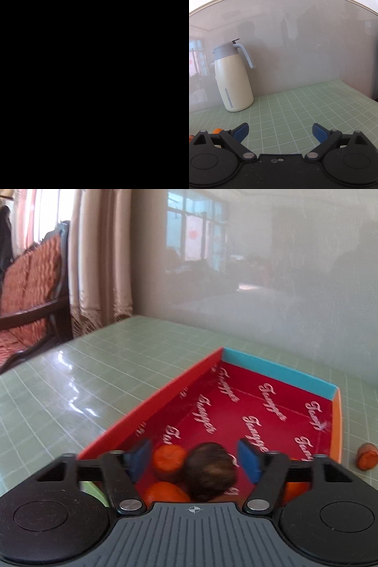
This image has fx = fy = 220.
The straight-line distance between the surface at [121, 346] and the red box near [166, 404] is 25.3cm.
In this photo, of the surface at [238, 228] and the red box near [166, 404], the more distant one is the surface at [238, 228].
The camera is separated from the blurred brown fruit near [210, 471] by 15.7cm.
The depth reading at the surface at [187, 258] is 51.0cm.
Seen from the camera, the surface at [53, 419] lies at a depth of 23.4cm.
